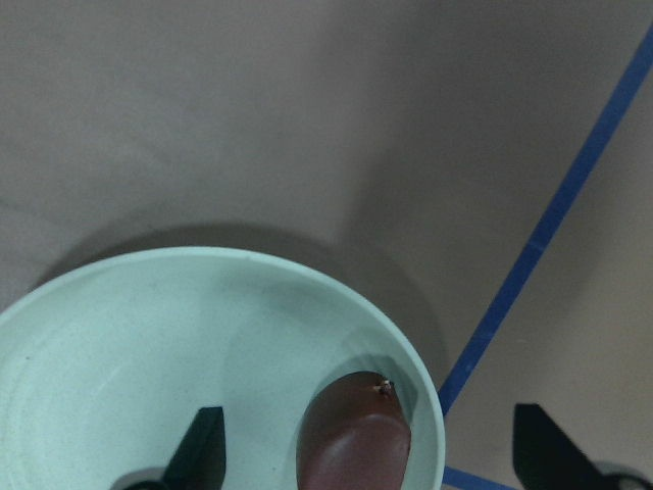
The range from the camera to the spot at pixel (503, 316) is 216mm.
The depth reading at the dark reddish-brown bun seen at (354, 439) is 177mm.
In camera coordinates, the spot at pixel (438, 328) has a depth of 212mm.
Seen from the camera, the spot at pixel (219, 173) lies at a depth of 179mm.
